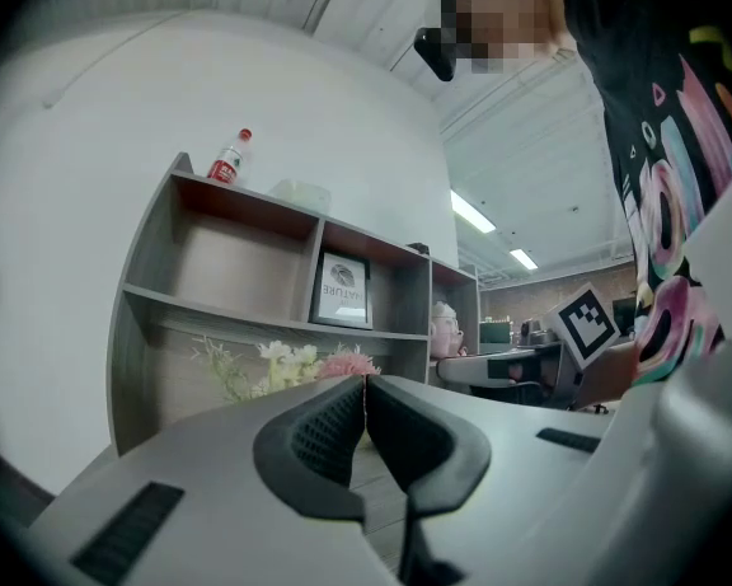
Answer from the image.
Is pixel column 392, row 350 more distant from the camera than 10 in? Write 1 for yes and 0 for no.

1

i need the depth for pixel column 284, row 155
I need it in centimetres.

45.3 cm

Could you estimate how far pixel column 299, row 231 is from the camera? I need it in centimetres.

41.6 cm

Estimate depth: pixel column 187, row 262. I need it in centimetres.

32.3 cm

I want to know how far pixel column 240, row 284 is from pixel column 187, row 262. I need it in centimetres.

13.2 cm

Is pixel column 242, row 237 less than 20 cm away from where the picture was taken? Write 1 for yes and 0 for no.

0

